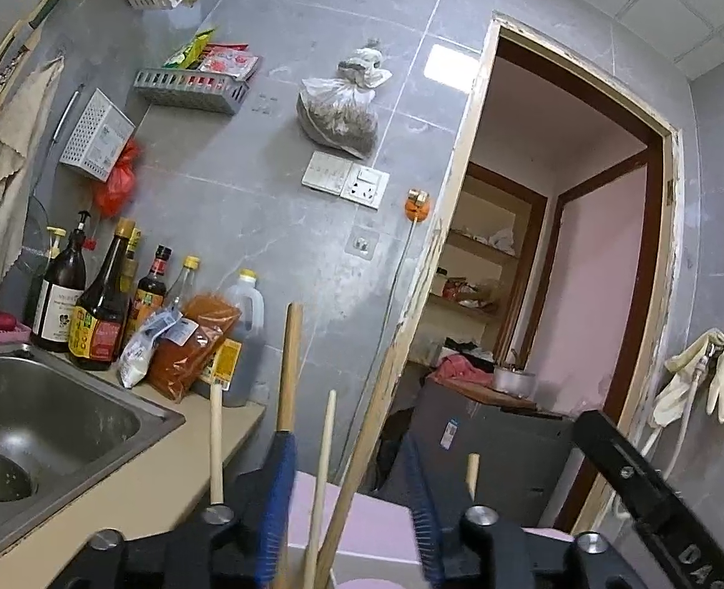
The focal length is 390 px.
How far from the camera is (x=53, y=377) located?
0.459 m

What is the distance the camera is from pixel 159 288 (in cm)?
70.5

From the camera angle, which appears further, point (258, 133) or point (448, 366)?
point (448, 366)

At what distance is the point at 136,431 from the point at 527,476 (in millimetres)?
1262

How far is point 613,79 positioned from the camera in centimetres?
91.8

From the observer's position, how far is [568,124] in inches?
67.98

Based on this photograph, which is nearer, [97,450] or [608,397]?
[97,450]

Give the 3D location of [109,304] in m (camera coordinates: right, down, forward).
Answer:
(-0.434, 0.004, 0.559)

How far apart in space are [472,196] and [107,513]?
237.0 cm

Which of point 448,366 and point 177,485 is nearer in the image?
point 177,485

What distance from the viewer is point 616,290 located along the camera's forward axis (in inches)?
51.82

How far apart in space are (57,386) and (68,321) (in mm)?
139

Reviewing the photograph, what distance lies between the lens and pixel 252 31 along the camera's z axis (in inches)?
32.07

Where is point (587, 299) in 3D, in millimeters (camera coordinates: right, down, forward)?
(1017, -7, 1523)

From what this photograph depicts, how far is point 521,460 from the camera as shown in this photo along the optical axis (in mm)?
1174

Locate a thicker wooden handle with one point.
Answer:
(289,373)

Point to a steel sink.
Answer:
[0, 410]

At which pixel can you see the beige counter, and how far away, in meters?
[51,559], 0.145 meters

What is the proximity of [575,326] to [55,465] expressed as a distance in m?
1.853

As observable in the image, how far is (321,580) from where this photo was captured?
12.5cm
